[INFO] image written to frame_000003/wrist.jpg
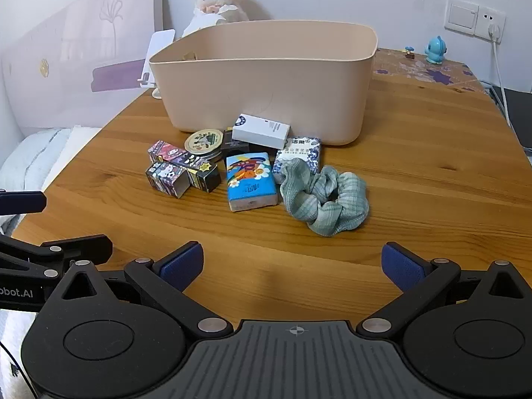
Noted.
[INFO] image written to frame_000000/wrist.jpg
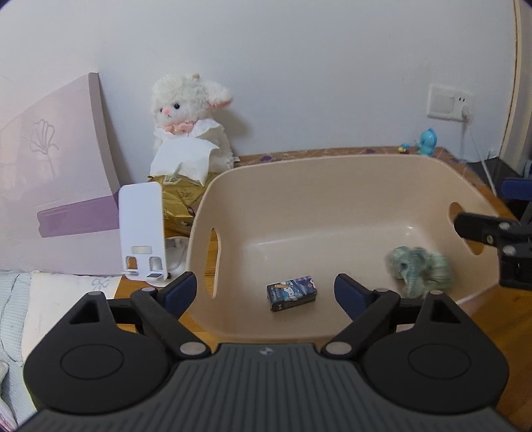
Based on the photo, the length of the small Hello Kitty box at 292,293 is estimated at 5.3 cm.
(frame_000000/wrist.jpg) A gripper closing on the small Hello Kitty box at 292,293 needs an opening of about 3.0 cm.
